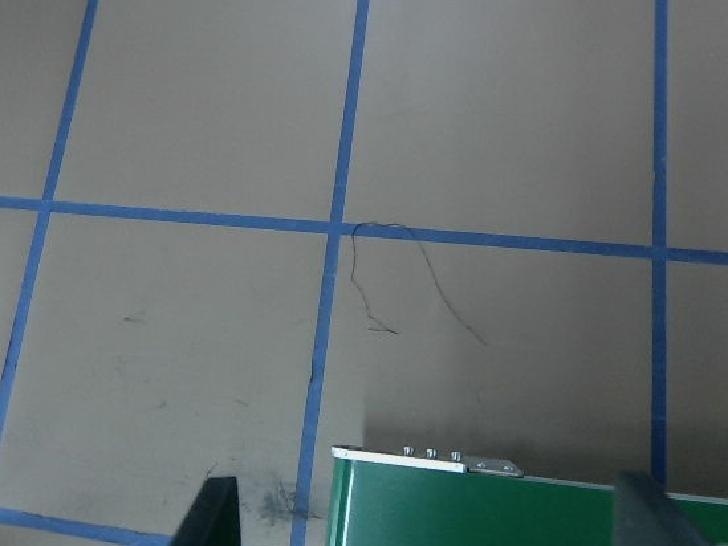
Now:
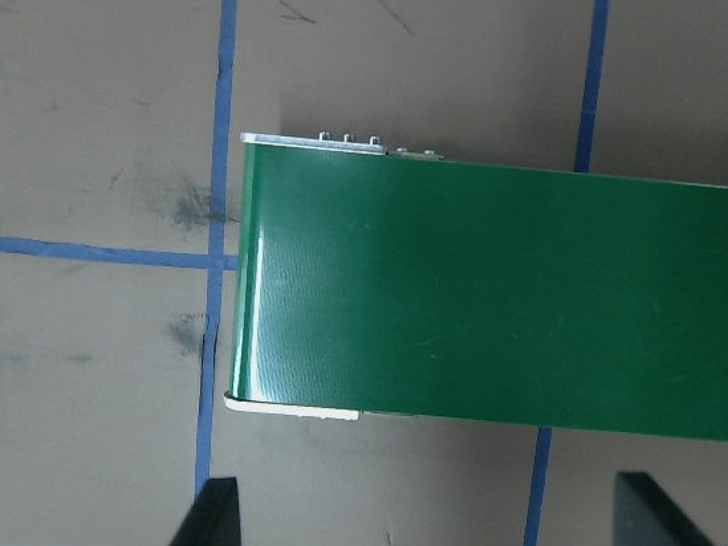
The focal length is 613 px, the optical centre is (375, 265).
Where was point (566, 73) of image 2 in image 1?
[633, 381]
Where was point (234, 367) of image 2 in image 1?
out of view
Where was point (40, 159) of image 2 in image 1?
[145, 451]
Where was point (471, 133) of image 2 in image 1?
[545, 436]
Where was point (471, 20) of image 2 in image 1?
[539, 332]
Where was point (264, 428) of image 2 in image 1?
out of view
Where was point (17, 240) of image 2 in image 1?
[112, 529]
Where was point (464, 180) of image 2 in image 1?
[544, 500]
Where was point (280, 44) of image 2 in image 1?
[366, 352]
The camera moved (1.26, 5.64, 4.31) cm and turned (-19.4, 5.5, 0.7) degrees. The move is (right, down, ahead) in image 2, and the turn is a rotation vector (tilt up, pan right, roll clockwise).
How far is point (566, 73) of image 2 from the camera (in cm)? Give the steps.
Same point in image 1: (633, 381)
Lens distortion: small
Corrected for the turn = (633, 381) rotated by (19.4, -5.5, -0.7) degrees = (565, 168)
Parallax in y = 168 - 73 = 95 px
Pixels from centre = 168 - 265 = -97 px
Depth = (focal length · move down - pixels from centre · move ahead) / parallax = (613 · 5.64 - (-97) · 4.31) / 95 = (3457.32 - (-418.07)) / 95 = 3875.39 / 95 = 40.8 cm
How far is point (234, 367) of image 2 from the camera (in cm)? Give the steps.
Same point in image 1: out of view, so can't triangulate
Estimated depth ≈ 36.3 cm
